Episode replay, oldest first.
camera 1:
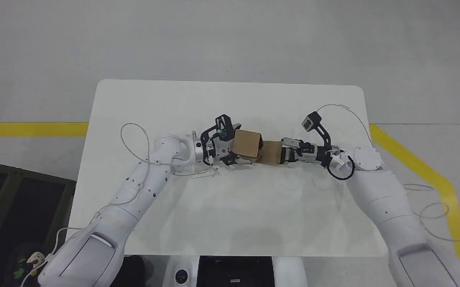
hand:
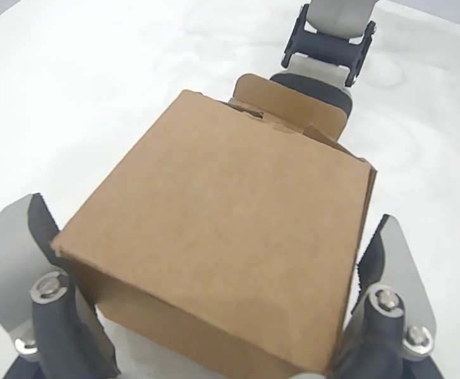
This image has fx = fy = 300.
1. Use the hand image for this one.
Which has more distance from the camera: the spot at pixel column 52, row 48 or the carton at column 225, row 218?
the spot at pixel column 52, row 48
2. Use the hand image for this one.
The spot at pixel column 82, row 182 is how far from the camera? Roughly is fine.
about 185 millimeters
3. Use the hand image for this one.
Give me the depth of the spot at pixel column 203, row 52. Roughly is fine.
about 285 millimeters
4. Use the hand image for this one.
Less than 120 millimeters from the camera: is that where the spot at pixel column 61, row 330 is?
yes
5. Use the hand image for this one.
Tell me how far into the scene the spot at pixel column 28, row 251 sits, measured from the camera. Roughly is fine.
about 82 millimeters
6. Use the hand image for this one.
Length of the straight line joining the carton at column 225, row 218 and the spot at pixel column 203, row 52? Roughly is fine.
about 239 millimeters
